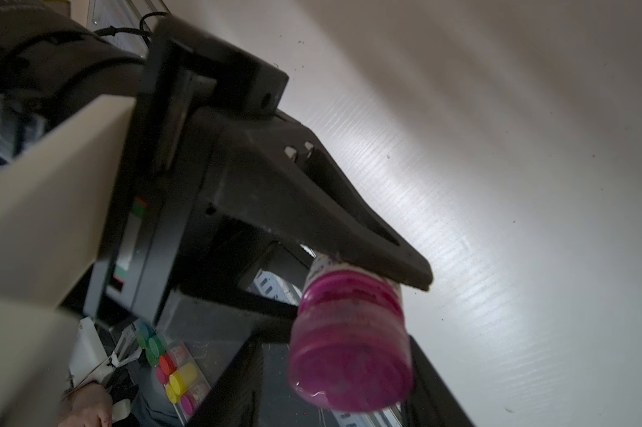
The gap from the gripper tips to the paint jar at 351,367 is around 26 millimeters.
